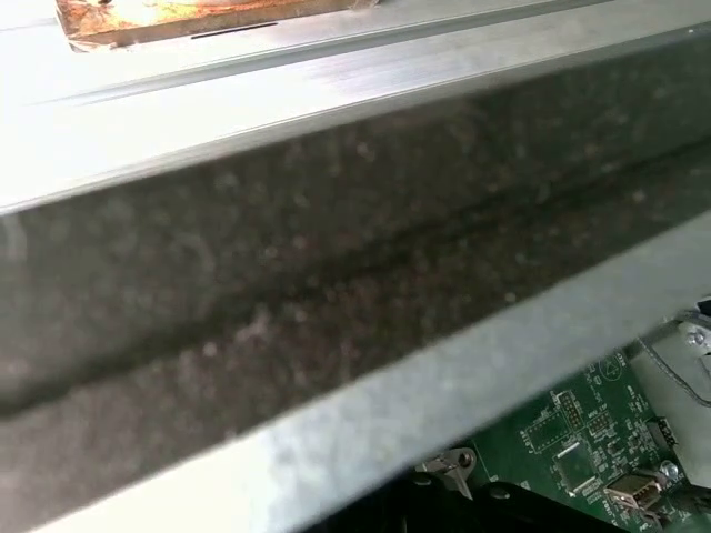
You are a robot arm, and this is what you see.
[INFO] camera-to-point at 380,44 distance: 24 centimetres
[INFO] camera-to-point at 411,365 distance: 2 centimetres
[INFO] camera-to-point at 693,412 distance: 22 centimetres
